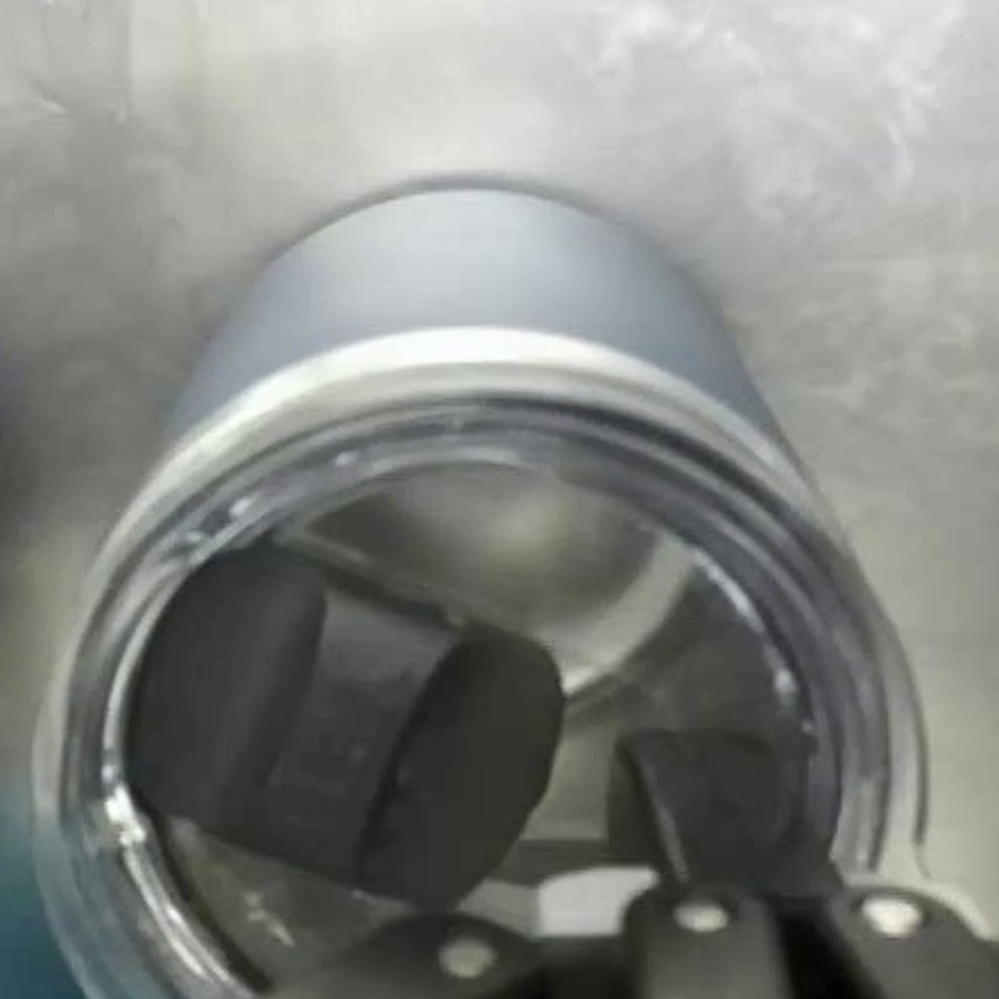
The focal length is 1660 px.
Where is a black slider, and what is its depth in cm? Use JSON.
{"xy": [345, 714], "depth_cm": 16.9}
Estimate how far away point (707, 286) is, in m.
0.257
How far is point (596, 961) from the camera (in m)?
0.130
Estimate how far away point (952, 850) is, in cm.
29.5
